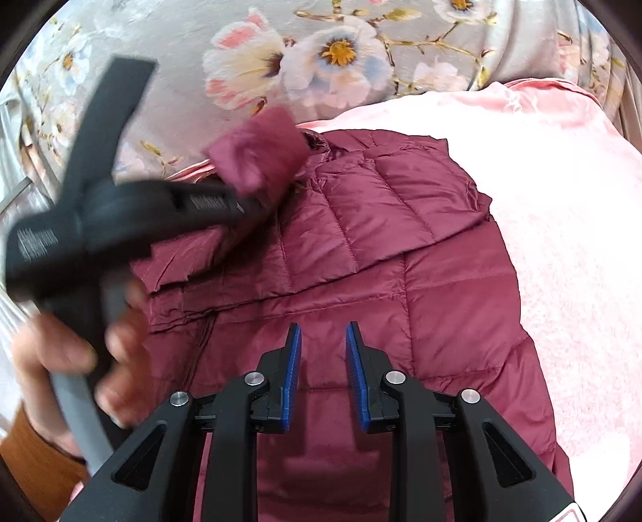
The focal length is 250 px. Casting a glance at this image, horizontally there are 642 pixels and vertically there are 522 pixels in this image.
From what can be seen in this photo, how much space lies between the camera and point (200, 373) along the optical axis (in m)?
0.160

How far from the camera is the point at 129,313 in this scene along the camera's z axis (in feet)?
0.293

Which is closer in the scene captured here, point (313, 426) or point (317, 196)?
point (313, 426)

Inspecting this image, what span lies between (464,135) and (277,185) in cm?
27.6

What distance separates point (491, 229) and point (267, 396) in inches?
6.93

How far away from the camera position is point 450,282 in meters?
0.138

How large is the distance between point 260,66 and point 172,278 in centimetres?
39.1

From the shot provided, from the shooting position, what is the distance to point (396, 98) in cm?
41.6

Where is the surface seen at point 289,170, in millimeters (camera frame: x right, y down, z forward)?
(-31, -92, 217)

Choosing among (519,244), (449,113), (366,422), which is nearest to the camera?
(366,422)

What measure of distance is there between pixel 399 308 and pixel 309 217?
0.135m

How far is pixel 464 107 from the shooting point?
0.342 meters

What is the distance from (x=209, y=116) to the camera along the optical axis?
0.405 m

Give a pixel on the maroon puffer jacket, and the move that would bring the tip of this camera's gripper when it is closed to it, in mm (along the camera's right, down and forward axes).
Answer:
(401,249), offset (56, -51, 42)

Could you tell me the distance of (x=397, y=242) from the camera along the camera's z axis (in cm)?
17.8

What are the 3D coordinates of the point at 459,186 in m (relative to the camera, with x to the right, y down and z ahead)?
(0.116, -0.070, 0.179)

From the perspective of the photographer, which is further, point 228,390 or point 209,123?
point 209,123

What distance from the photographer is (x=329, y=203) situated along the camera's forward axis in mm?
240

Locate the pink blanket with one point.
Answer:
(562, 225)
